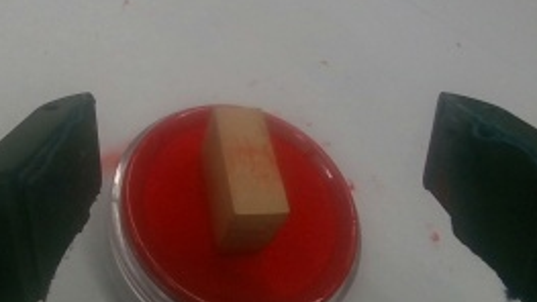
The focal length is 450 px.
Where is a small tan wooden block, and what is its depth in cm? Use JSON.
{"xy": [248, 200], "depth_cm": 11.1}
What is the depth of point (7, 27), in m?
0.18
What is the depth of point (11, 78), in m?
0.16
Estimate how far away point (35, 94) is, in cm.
16.1
